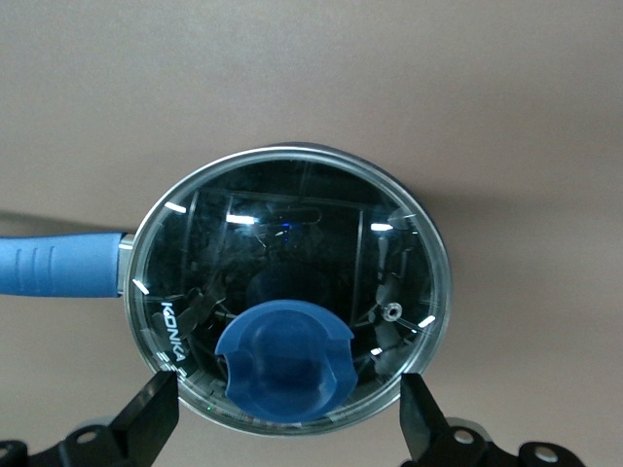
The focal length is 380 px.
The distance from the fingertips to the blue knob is 0.9 cm.
